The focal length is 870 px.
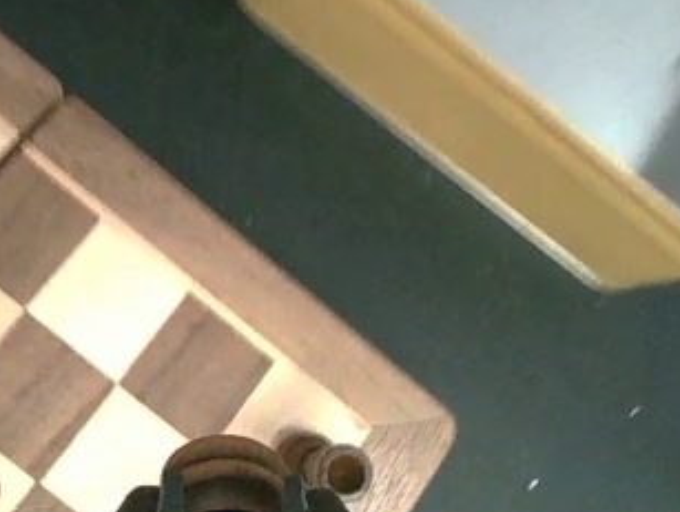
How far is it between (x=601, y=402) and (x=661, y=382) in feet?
0.083

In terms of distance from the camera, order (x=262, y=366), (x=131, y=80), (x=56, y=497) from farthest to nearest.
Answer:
(x=131, y=80) → (x=262, y=366) → (x=56, y=497)

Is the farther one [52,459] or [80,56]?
[80,56]

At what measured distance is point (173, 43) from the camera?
0.264m

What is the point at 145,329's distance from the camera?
222mm

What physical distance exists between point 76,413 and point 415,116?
137 millimetres

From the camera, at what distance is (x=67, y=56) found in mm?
250

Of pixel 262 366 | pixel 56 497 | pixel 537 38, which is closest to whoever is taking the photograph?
pixel 56 497

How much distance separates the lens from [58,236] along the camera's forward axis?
217mm

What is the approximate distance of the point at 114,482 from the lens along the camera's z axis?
0.214 metres

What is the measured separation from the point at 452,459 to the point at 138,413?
0.106 metres

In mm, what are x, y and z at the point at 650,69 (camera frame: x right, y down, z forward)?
(112, -68, 331)

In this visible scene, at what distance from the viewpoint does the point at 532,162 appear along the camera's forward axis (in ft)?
0.863

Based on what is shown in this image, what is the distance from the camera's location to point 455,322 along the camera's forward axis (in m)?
0.284

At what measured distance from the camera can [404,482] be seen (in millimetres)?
243

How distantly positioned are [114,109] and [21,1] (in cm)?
4.3

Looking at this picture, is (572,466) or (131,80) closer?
(131,80)

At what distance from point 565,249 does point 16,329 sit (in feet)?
0.587

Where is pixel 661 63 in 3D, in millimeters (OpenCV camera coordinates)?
(117, -71, 334)

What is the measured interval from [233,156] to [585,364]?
13.6 cm

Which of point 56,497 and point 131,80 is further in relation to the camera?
point 131,80

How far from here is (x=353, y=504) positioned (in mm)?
237

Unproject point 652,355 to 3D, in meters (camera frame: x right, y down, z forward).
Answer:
(0.105, 0.034, 0.310)
